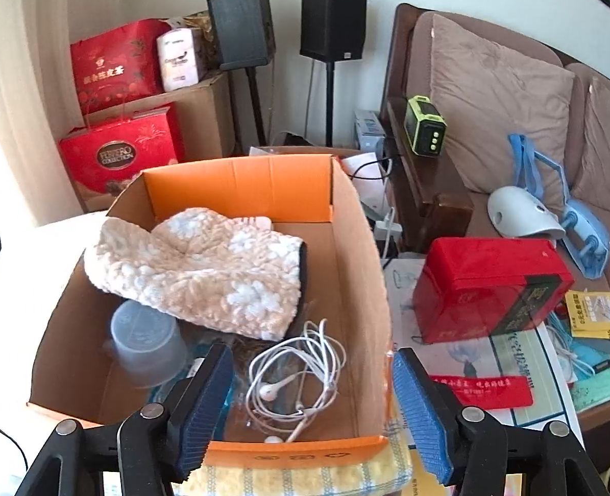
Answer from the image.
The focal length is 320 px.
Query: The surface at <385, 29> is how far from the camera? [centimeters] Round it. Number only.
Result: 85
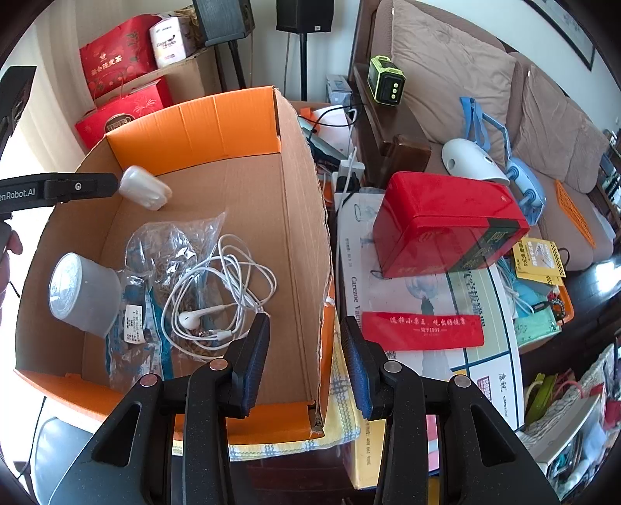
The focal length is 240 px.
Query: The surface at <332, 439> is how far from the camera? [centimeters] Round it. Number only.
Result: 14
